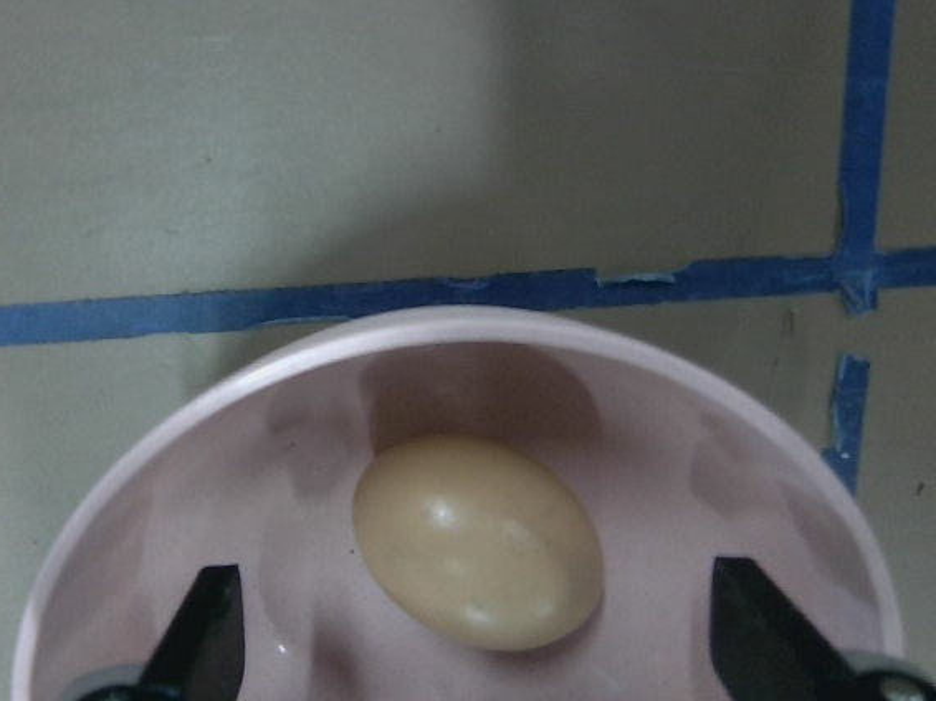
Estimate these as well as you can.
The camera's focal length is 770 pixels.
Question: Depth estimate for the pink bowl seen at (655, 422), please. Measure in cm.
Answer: The pink bowl seen at (655, 422) sits about 17.0 centimetres away.

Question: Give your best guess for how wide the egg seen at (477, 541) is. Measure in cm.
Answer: It measures about 5.8 centimetres.

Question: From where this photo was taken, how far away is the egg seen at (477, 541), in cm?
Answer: Maybe 15.8 centimetres.

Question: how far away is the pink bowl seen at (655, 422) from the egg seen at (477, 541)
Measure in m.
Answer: They're about 0.048 metres apart.

